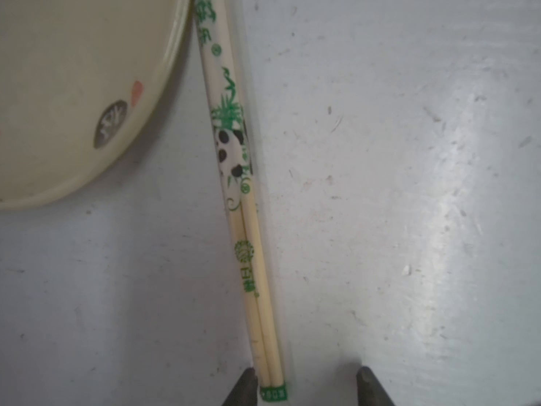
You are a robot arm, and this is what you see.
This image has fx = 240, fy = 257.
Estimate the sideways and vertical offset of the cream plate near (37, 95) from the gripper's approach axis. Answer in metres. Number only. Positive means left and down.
[0.098, -0.090]
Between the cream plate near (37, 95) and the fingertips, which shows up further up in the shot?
the cream plate near (37, 95)
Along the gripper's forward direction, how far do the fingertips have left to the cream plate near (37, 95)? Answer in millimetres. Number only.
44
